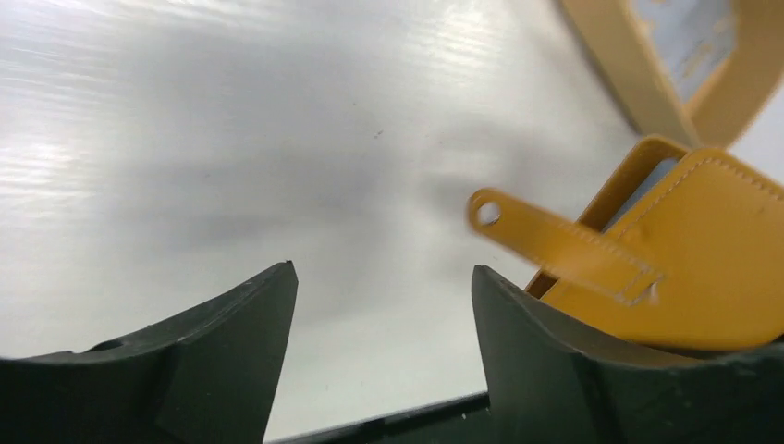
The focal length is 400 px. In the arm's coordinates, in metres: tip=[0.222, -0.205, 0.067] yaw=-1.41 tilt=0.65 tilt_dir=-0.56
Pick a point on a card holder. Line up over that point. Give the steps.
Card holder: pixel (670, 279)
Spot straight below the gripper: (332, 212)
Offset right in the picture ≈ 0.097 m
Offset up in the picture ≈ -0.005 m
Picture right, in the arm's axes = (cos(yaw), sin(yaw)) = (cos(-1.41), sin(-1.41)) = (0.160, -0.987)
Picture up, in the arm's axes = (-sin(yaw), cos(yaw)) = (0.987, 0.160)
Move = offset right · picture right + offset up · picture up = 0.097 · (0.160, -0.987) + (-0.005) · (0.987, 0.160) = (0.011, -0.097) m
Target = tip + move = (0.222, -0.205) + (0.011, -0.097) = (0.233, -0.302) m
Length of the move = √(0.011² + (-0.097)²) = 0.098 m
Lined up already (within 0.02 m)? 0.098 ≥ 0.02, so no
